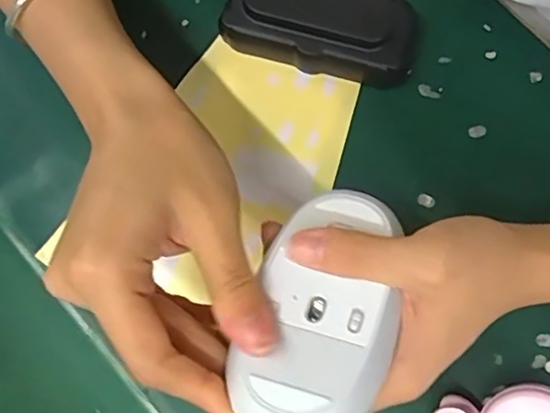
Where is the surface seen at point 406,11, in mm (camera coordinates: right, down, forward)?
(73, -109, 328)

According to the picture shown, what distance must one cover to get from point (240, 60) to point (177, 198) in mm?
154

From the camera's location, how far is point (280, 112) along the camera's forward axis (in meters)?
0.343

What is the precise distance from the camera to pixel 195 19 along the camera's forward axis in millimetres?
367

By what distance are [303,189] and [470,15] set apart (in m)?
0.144

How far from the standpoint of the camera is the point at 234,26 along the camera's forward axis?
1.107ft

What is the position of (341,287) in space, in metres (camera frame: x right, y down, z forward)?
(0.026, 0.031, 0.233)

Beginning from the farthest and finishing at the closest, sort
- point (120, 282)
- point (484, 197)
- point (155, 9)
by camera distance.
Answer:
point (155, 9) → point (484, 197) → point (120, 282)

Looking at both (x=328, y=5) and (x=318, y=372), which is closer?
(x=318, y=372)

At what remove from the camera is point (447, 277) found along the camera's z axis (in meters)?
0.225

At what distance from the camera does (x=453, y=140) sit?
33.0 centimetres

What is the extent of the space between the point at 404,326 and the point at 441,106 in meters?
0.150

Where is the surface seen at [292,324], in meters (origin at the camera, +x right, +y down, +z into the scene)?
(0.007, 0.044, 0.229)

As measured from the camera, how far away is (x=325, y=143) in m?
0.335

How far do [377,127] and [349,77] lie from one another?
0.033m

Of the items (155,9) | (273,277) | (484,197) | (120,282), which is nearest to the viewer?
(120,282)

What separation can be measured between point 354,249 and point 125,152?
93mm

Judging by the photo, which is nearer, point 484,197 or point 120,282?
point 120,282

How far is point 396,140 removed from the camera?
33.6 centimetres

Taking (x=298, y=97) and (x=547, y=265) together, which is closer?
(x=547, y=265)

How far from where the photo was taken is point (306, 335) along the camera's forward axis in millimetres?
226

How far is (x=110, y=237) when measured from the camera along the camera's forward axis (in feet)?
0.702

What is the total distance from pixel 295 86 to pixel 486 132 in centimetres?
11.2
